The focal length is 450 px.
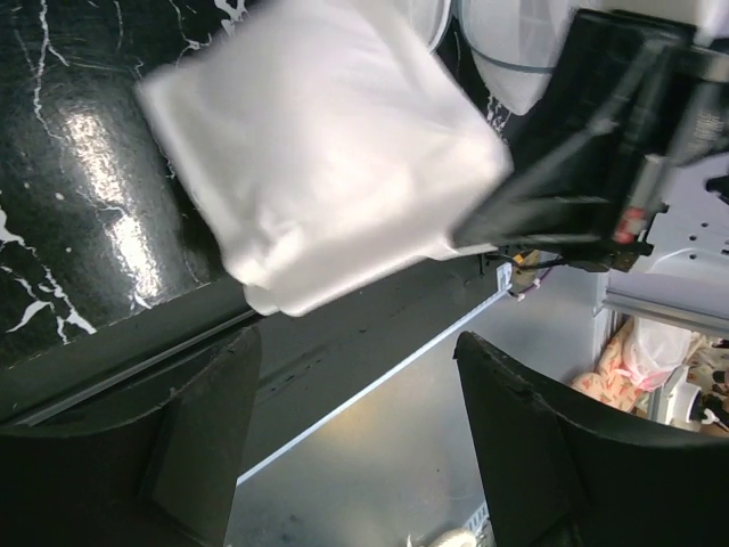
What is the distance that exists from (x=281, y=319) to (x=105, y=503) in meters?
0.297

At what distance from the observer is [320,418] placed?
1.334ft

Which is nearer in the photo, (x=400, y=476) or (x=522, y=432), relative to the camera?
(x=522, y=432)

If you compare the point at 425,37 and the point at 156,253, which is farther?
the point at 425,37

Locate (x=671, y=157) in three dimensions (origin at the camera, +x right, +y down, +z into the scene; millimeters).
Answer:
(142, -56, 204)

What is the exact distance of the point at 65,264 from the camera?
25.0 cm

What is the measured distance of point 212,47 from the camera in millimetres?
278

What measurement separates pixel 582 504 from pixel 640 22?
0.755 feet

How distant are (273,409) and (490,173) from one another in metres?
0.255

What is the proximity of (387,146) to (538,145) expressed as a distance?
0.255 feet

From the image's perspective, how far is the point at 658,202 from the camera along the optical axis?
0.728 feet

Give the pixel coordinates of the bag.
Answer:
[330,148]

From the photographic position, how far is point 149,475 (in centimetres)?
7.2

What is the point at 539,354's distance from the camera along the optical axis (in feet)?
2.282

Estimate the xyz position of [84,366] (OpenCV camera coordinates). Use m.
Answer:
(-0.173, 0.054, 0.270)

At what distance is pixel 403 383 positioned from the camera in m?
0.478

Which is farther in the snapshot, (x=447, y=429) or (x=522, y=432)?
(x=447, y=429)

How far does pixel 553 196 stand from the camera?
0.739ft
